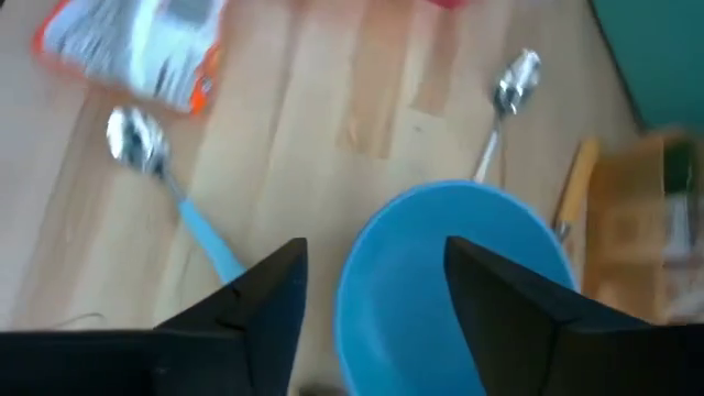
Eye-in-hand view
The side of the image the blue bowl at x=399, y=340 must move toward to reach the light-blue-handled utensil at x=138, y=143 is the left.
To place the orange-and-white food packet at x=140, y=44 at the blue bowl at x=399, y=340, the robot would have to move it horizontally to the right in the image.
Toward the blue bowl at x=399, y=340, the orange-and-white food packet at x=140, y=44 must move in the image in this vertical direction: down.
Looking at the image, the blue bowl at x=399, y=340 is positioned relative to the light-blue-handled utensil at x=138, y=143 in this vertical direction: down.
